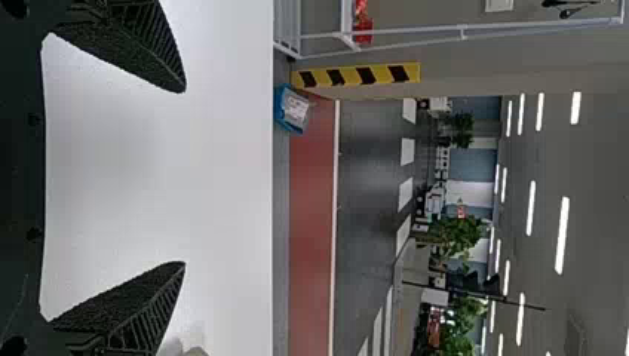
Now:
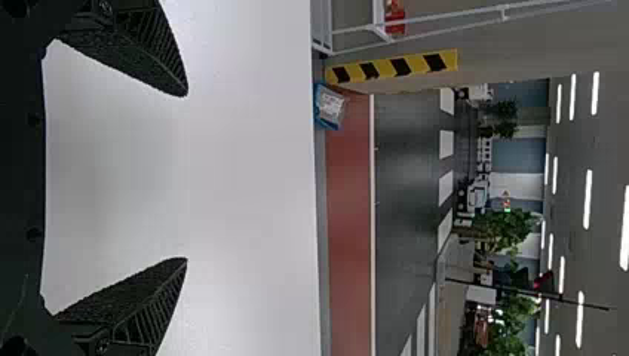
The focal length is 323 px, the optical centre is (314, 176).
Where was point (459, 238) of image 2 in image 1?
[416, 242]
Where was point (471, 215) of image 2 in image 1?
[427, 221]
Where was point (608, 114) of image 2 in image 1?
[552, 131]
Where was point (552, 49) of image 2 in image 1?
[504, 70]
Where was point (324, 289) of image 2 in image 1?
[283, 293]
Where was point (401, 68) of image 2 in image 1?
[366, 77]
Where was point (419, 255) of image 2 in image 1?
[378, 259]
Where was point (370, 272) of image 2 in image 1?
[329, 275]
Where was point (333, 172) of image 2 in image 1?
[296, 176]
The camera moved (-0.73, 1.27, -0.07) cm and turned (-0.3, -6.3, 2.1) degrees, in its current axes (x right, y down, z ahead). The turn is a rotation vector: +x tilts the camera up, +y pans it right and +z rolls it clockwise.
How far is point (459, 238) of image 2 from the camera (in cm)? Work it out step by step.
Same point in image 1: (416, 242)
Lens distortion: small
Corrected for the turn = (416, 242) rotated by (0.3, 6.3, -2.1) degrees = (459, 238)
Shift in x = 459 - 459 = 0 px, too small to triangulate
Depth by eye: about 802.6 cm
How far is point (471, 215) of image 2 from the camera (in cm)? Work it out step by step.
Same point in image 1: (427, 221)
Lens distortion: small
Corrected for the turn = (427, 221) rotated by (0.3, 6.3, -2.1) degrees = (470, 216)
Shift in x = 470 - 471 = -1 px, too small to triangulate
Depth by eye: about 867.0 cm
